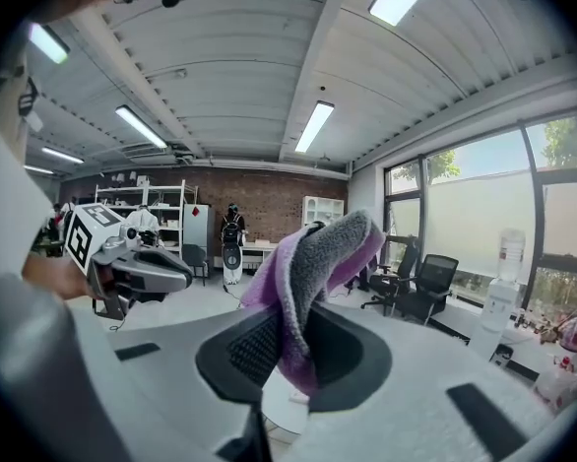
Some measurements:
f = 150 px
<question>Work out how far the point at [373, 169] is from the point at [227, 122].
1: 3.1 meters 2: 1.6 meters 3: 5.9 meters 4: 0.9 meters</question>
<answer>1</answer>
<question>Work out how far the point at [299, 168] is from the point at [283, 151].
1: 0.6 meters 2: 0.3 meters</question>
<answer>1</answer>
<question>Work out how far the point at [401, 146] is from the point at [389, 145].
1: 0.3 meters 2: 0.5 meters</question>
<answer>1</answer>
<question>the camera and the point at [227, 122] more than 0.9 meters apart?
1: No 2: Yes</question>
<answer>2</answer>
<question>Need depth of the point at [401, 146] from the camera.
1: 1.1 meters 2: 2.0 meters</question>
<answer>2</answer>
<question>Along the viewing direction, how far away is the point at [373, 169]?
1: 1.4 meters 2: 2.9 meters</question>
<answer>2</answer>
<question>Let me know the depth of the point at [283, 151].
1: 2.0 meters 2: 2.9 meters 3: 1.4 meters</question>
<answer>2</answer>
